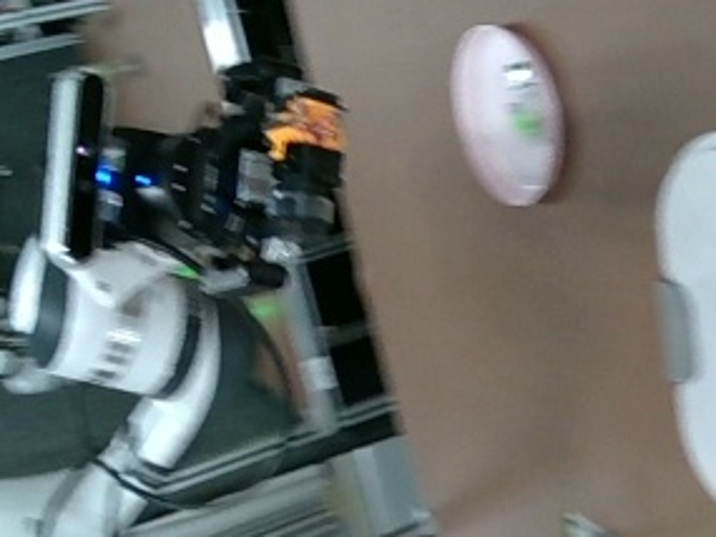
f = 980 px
Input: At what distance from the camera does pixel column 177, row 467 appear, in meters?
Output: 0.687
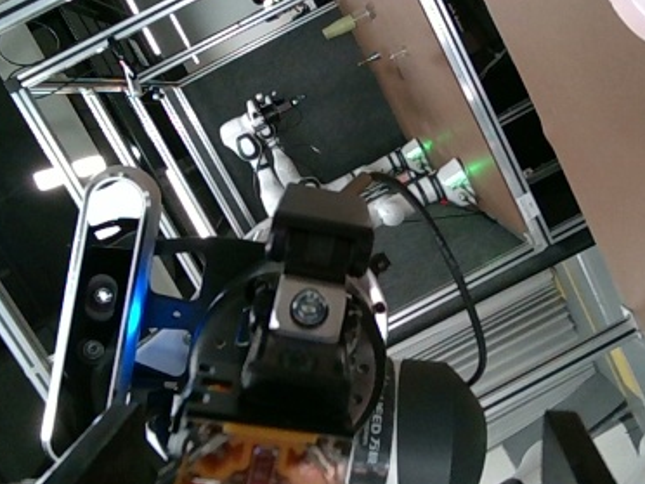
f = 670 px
Input: At what distance from the camera does pixel column 111, row 236 appear, in meters?
Output: 0.292
